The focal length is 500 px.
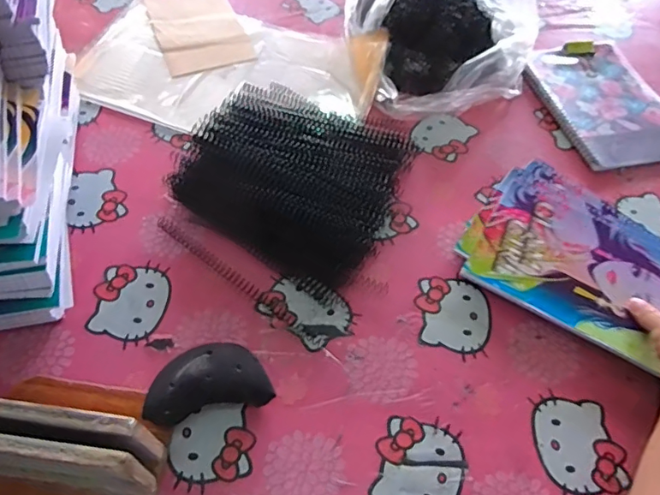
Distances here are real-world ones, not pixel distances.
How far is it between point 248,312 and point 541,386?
283mm

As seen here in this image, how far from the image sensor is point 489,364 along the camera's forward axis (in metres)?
0.479

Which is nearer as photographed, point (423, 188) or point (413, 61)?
point (423, 188)

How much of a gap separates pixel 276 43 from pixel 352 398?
509 mm

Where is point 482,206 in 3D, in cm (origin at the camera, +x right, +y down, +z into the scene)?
(17.2, -4.6, 57.5)

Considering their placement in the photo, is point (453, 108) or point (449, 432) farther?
point (453, 108)

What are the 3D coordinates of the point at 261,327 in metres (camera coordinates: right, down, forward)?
(-0.067, 0.078, 0.477)

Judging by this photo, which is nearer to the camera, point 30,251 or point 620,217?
point 30,251

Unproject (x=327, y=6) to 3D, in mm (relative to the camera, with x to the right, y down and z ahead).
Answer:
(-5, -373, 769)

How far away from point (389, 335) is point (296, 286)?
0.103 m

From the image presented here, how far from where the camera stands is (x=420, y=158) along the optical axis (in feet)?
2.016

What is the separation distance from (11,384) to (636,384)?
1.848 feet

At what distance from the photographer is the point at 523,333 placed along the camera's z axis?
500 mm

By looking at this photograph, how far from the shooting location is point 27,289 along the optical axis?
40.3 centimetres

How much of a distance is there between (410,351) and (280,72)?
0.421m

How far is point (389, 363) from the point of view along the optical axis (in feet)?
1.539

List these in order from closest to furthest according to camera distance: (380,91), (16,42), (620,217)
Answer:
(16,42)
(620,217)
(380,91)

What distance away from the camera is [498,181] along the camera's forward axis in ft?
1.976

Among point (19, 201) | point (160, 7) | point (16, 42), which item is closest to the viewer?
point (19, 201)

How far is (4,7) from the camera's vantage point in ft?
1.290

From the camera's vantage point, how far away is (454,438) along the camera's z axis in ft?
1.443

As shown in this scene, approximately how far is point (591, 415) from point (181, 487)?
363 mm

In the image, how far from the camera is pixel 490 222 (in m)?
0.548
